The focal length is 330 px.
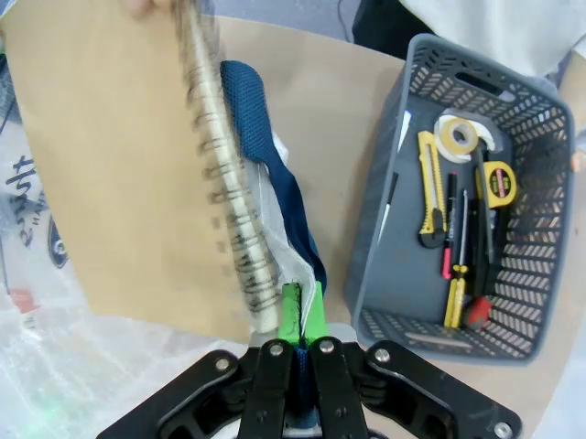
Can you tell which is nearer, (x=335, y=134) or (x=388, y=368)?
(x=388, y=368)

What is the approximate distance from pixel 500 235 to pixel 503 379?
0.742 feet

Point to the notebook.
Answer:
(110, 175)

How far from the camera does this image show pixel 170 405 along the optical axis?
0.077m

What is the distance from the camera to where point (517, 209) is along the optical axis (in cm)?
38.7

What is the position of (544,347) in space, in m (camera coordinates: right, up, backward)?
(0.406, -0.197, -0.406)

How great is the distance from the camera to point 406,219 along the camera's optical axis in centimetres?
40.5

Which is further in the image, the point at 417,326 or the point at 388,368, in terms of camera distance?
the point at 417,326

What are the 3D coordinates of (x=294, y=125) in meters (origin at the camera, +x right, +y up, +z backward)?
(0.001, 0.126, -0.406)

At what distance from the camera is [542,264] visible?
1.076ft

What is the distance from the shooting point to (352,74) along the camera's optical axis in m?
0.410

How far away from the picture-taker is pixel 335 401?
7.7 cm

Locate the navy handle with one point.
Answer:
(275, 175)

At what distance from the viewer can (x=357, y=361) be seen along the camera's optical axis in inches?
3.88

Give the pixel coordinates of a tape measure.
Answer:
(499, 184)

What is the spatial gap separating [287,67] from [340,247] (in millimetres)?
244

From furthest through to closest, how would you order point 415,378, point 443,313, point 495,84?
1. point 443,313
2. point 495,84
3. point 415,378

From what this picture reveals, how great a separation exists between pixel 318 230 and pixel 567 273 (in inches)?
16.77

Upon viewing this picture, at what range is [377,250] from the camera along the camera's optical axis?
40.2 centimetres

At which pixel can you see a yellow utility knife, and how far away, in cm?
(430, 187), 39.1 cm

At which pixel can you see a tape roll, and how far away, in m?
[462, 135], 0.395 m

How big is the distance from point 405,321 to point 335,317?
85 mm
